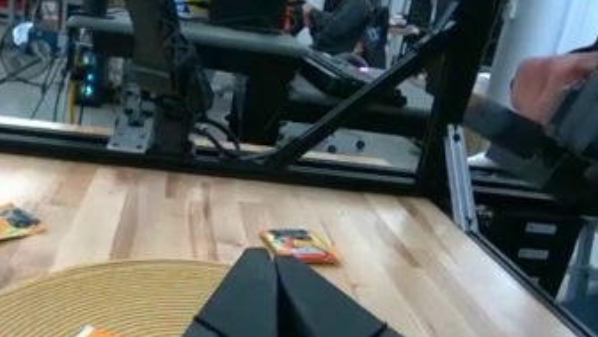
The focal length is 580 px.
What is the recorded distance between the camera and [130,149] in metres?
0.810

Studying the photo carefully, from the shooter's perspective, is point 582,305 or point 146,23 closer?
point 146,23

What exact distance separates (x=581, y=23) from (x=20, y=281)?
13.044 ft

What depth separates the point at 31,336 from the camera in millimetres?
396

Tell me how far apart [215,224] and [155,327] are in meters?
0.219

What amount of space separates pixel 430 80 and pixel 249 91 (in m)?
0.471

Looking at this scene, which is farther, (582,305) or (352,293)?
(582,305)

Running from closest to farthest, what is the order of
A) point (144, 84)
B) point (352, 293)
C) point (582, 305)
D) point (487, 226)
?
1. point (352, 293)
2. point (144, 84)
3. point (487, 226)
4. point (582, 305)

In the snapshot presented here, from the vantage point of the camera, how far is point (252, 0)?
4.651 feet

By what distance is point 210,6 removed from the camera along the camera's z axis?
1.424 metres

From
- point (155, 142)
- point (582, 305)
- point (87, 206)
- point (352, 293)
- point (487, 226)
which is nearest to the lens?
point (352, 293)

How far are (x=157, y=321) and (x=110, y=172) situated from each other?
34.6 centimetres

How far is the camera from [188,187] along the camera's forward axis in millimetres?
745

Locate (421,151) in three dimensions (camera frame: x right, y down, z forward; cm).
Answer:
(17.4, -2.4, 86.6)

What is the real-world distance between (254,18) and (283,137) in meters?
0.347

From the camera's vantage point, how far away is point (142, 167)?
2.578 feet

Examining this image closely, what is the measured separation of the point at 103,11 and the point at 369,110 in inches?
24.31

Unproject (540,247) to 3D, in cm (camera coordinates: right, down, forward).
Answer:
(38.3, 12.8, 97.5)

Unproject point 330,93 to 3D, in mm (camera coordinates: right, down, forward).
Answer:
(63, -161, 1251)

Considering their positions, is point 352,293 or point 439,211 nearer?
point 352,293

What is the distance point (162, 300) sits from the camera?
47.9 cm

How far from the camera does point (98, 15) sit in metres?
1.175

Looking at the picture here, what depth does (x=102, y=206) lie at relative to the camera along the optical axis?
63.5 centimetres
